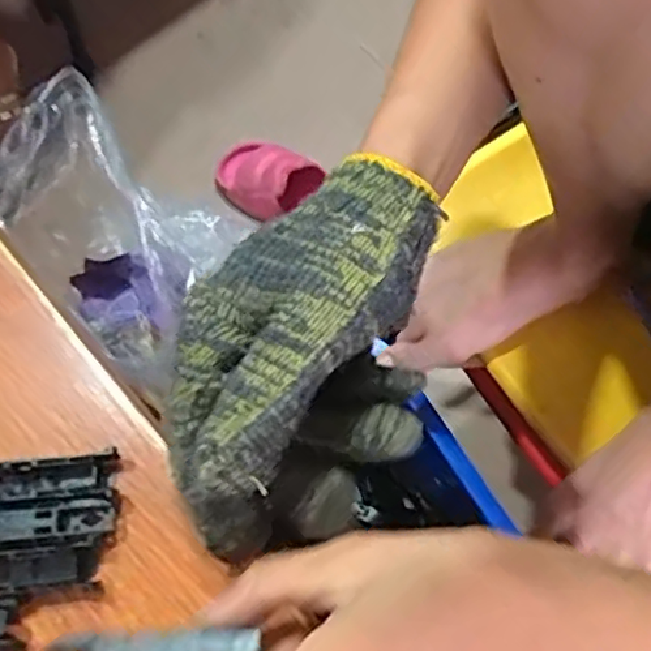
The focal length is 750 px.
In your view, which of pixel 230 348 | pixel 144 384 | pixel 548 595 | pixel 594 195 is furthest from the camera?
pixel 144 384

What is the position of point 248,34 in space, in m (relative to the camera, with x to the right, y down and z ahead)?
(-0.109, -0.424, 1.153)

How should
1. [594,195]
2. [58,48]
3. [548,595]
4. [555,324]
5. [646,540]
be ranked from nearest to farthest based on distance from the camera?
1. [548,595]
2. [594,195]
3. [646,540]
4. [555,324]
5. [58,48]

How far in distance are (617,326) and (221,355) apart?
0.333m

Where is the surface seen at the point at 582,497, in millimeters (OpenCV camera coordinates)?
(156, 104, 435)

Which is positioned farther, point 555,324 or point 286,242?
point 555,324

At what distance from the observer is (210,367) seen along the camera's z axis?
0.255 meters

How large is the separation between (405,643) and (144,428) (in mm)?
146

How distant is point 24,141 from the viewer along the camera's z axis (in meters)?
0.810

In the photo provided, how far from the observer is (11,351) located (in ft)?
1.025

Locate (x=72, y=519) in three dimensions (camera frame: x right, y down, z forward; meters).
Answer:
(-0.090, 0.070, 0.275)

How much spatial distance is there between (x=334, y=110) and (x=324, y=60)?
8.5cm

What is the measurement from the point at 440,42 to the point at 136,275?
0.631 m

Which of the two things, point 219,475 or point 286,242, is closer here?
point 219,475

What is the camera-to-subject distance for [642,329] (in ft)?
1.602

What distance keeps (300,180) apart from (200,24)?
37.5cm

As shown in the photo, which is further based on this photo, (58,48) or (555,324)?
(58,48)

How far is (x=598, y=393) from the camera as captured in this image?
48.6cm

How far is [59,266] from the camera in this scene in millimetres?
898

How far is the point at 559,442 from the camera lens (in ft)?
1.587

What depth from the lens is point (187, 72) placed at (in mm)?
1131

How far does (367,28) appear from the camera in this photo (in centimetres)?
121.5

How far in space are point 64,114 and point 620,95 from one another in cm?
69.9
